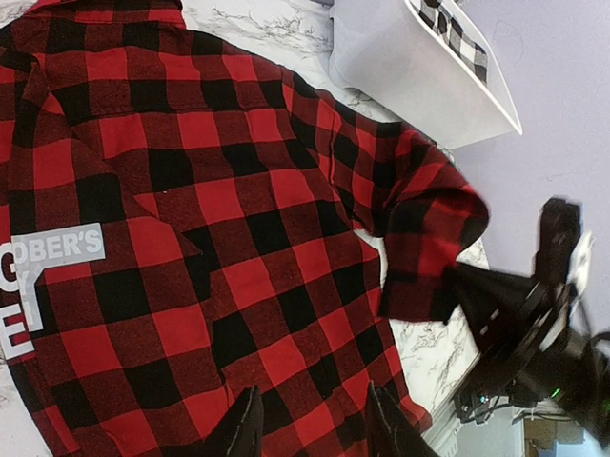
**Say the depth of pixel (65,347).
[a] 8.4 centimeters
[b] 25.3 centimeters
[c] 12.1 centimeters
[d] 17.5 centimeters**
[d]

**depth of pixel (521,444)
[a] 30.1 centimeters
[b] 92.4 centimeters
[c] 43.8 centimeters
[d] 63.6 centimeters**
[d]

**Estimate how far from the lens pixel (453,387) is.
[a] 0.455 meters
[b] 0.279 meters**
[a]

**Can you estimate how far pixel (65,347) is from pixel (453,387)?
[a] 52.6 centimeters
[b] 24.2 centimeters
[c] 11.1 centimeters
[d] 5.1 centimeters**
[a]

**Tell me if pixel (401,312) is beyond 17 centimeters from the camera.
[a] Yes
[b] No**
[a]

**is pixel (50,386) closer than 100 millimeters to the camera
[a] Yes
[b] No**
[b]

